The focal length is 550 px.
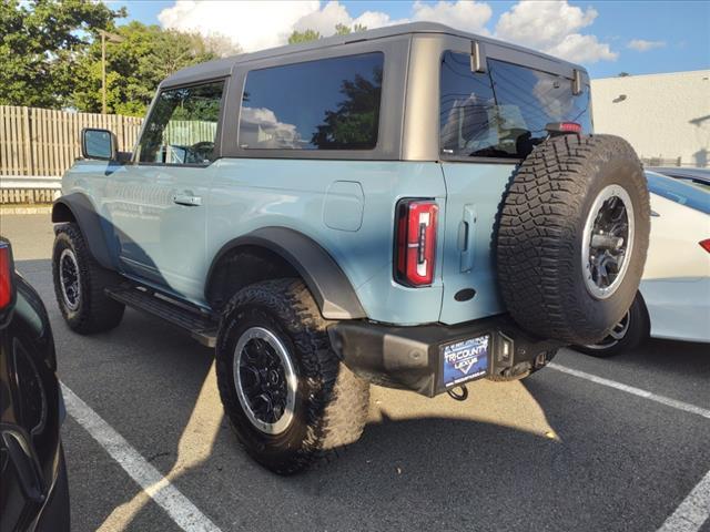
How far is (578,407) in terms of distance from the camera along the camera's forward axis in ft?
11.9

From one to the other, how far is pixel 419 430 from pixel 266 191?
1.63 m

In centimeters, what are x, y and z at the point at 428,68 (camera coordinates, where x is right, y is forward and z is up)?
(31, 233, 83)

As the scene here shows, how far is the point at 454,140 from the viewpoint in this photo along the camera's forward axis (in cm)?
240

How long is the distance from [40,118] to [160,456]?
12295 mm

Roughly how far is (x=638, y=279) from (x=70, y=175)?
14.7ft

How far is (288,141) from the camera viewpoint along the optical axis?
2.85m

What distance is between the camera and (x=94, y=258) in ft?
14.5

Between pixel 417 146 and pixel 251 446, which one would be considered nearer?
pixel 417 146

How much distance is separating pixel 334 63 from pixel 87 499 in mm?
2313

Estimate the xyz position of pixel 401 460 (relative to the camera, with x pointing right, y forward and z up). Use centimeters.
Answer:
(24, 291, -102)

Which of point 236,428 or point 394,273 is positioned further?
point 236,428

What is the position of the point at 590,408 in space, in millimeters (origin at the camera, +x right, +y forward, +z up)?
(1540, 3623, -931)

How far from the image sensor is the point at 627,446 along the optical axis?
3.16 metres

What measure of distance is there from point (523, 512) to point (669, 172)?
4294 mm

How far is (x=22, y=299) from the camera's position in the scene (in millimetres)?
1713

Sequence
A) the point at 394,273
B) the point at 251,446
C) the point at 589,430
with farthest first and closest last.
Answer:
the point at 589,430 → the point at 251,446 → the point at 394,273

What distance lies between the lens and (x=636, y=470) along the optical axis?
290 cm

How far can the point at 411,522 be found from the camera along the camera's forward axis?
2.41 m

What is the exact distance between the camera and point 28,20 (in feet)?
62.3

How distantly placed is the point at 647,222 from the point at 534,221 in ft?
2.70

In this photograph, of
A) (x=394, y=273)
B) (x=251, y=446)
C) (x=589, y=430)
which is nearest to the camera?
(x=394, y=273)

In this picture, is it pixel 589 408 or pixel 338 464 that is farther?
pixel 589 408
